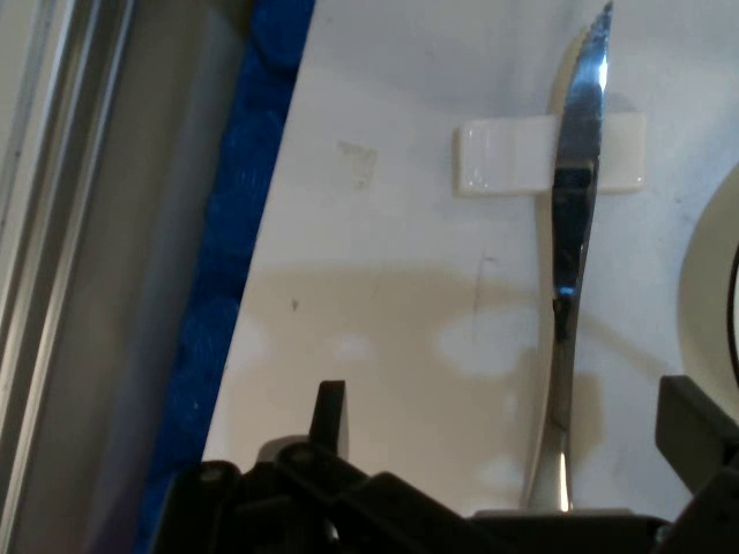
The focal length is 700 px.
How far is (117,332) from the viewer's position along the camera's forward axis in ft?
1.61

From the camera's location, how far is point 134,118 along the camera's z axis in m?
0.43

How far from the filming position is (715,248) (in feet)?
0.94

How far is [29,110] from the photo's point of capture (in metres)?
0.35

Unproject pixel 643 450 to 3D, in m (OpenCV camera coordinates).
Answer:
(0.114, 0.073, 0.295)

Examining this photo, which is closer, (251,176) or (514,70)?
(514,70)

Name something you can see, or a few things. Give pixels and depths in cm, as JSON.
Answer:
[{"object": "knife", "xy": [567, 277], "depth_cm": 29.4}]

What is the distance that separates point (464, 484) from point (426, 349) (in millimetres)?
62

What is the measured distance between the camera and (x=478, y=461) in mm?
310

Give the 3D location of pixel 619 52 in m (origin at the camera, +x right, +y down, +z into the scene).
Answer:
(0.104, -0.093, 0.293)

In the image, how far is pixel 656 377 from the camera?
293 mm

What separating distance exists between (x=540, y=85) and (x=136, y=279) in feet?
1.05

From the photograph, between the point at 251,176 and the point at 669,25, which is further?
the point at 251,176

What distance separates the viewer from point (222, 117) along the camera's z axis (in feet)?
1.91

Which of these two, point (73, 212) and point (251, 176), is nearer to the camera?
point (73, 212)

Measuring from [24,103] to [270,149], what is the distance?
0.20 m

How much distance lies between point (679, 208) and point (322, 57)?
168 mm

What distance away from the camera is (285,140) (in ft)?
1.06
